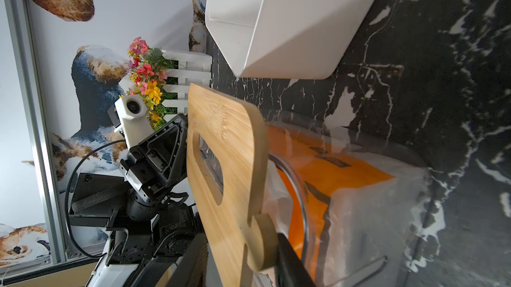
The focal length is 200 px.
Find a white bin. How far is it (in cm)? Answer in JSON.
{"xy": [303, 9], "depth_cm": 13.5}
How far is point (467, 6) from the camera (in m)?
0.110
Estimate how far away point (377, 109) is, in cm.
15.5
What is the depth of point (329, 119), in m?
0.197
